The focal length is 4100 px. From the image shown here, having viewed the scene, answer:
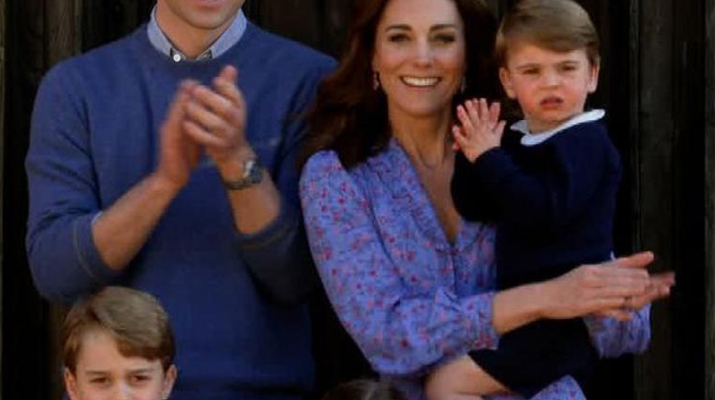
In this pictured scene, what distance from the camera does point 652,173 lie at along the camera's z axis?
30.3 ft

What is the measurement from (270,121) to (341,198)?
1.37 ft

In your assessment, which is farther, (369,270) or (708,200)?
(708,200)

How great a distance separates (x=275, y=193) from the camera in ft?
24.6

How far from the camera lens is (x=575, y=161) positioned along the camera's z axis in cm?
740

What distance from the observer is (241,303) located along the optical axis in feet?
25.4

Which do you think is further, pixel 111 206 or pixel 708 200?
pixel 708 200

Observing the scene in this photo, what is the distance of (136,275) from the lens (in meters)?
7.78

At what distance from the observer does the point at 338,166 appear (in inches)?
298

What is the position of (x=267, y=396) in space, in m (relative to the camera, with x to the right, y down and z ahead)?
(-0.17, 0.37, 7.80)

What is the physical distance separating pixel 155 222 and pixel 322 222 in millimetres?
304

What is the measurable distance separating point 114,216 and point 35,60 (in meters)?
1.99

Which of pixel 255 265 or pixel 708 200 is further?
pixel 708 200

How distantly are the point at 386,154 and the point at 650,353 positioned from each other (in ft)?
5.88

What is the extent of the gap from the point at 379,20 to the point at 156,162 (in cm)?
50

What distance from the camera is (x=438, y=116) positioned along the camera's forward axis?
7767mm

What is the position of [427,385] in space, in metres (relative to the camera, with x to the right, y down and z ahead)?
(0.13, 0.34, 7.52)

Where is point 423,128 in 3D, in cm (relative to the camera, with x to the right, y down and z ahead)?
(12, -14, 776)

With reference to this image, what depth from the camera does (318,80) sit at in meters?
8.03

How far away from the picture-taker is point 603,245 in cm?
759

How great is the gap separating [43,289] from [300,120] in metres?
0.60
